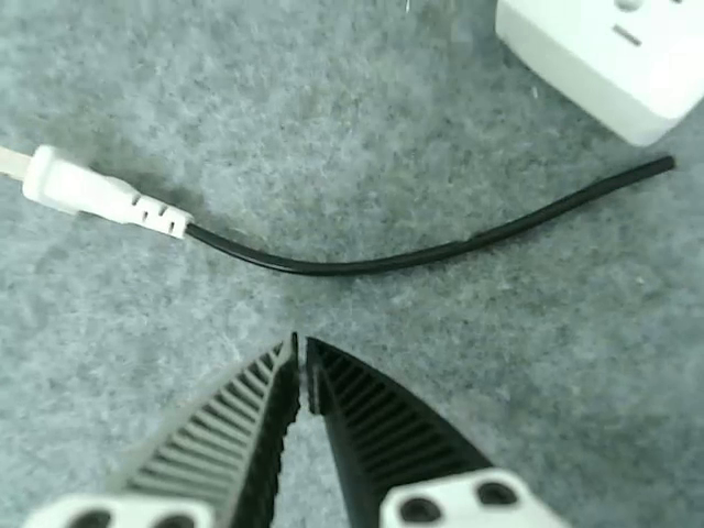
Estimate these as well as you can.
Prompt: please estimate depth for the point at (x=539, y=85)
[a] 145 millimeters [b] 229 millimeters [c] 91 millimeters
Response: [a] 145 millimeters

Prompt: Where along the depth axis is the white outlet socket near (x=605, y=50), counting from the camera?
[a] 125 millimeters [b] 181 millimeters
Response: [a] 125 millimeters

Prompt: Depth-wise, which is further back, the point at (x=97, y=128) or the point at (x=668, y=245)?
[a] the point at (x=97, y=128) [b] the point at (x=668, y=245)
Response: [a] the point at (x=97, y=128)

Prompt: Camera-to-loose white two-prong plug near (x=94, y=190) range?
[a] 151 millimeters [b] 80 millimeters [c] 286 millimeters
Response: [a] 151 millimeters

